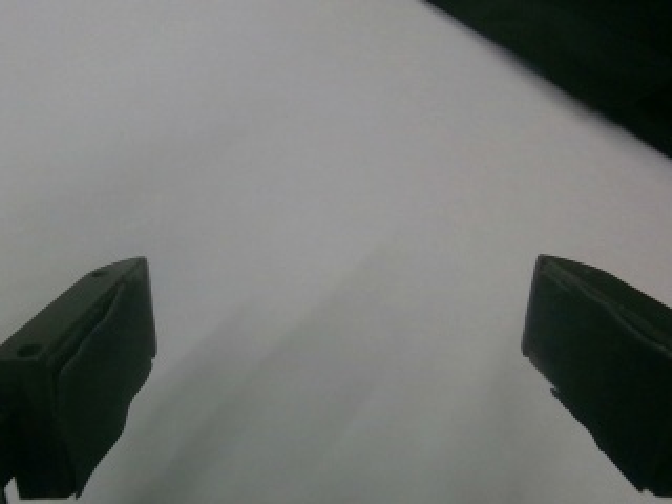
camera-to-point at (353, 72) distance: 20.4 centimetres.
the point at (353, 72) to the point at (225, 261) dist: 11.3 centimetres.
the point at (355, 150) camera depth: 17.9 centimetres.
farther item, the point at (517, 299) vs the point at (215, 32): The point at (215, 32).
